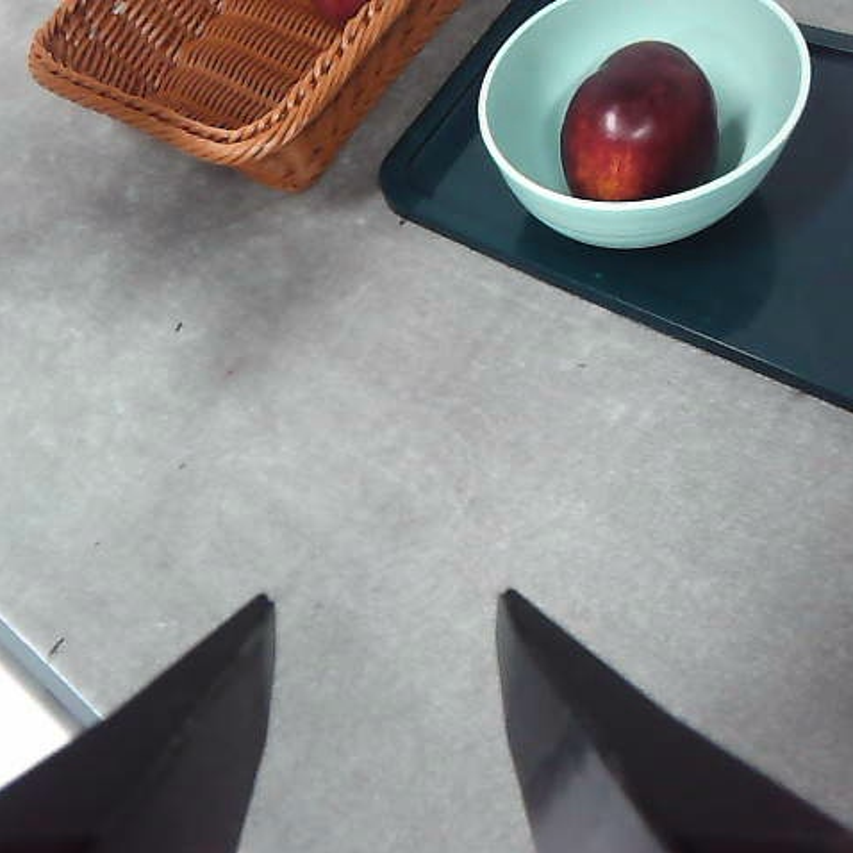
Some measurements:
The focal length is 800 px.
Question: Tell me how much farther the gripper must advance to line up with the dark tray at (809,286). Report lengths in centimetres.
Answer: 20.7 cm

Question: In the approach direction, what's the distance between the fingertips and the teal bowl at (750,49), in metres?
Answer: 0.246 m

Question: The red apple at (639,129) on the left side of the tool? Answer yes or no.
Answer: no

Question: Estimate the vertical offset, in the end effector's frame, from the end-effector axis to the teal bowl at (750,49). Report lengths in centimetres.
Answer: 9.5 cm up

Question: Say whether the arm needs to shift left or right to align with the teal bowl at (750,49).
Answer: right

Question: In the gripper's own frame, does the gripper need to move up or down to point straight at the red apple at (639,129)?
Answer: up

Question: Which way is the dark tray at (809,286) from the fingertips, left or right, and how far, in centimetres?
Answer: 16.5 cm right

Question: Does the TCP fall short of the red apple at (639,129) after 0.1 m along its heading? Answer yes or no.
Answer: yes

